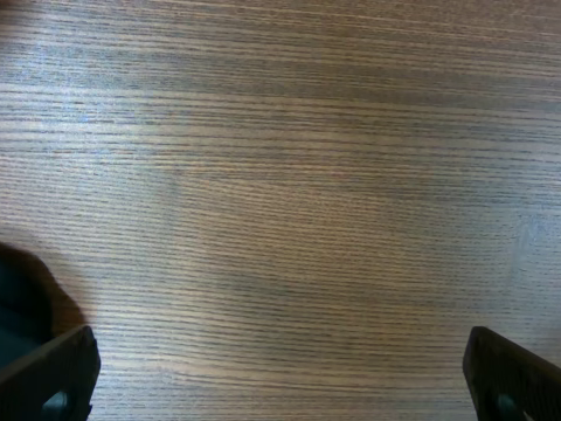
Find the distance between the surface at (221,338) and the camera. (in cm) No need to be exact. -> 18 centimetres.
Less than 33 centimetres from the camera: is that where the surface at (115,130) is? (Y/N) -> Y.
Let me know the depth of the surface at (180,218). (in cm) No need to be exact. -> 17 centimetres.
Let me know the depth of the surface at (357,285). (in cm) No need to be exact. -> 18 centimetres.
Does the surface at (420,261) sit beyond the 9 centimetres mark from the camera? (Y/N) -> Y.
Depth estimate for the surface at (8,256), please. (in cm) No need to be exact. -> 16 centimetres.
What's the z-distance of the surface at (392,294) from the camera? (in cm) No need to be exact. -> 18 centimetres.
